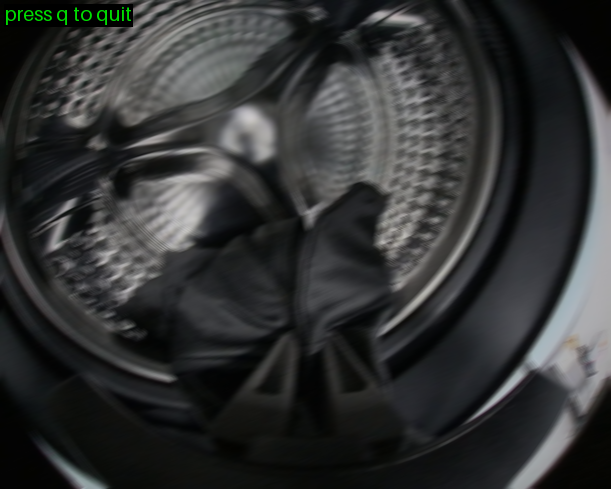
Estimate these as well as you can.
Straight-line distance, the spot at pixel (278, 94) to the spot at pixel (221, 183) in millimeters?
150 mm
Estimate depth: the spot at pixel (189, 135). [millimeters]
172 mm
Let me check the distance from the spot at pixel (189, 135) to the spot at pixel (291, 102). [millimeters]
147 mm
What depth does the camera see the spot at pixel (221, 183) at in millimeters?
218 mm
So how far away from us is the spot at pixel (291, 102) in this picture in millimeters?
184 mm
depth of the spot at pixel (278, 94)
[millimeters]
175 mm
